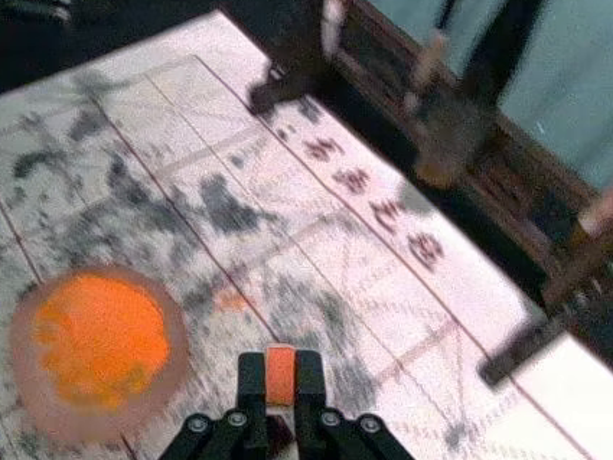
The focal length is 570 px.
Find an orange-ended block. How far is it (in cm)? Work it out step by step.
Position in the image: (279, 355)
Endpoints: (280, 345), (280, 405)
Size in pixels = 405 - 345 = 60 px
Actual size: about 1.7 cm
Depth = focal length * actual size / size in pixels = 570 * 1.7 / 60 = 16.1 cm
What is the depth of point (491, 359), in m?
0.31
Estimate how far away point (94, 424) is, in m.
0.29
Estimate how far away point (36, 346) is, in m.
0.31
